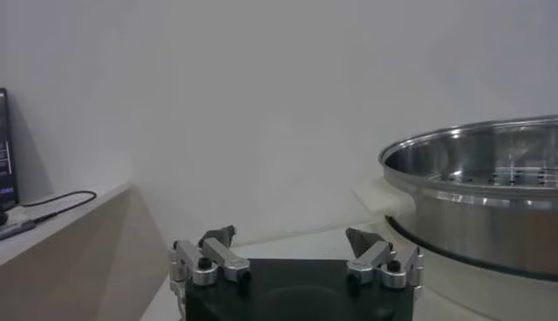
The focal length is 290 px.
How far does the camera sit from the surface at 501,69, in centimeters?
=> 58.5 cm
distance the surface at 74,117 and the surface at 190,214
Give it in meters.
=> 0.344 m
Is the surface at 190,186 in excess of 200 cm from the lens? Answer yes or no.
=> No
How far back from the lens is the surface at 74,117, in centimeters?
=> 65.1 cm
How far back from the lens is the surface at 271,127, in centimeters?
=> 63.3 cm
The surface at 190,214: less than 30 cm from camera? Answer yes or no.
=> No
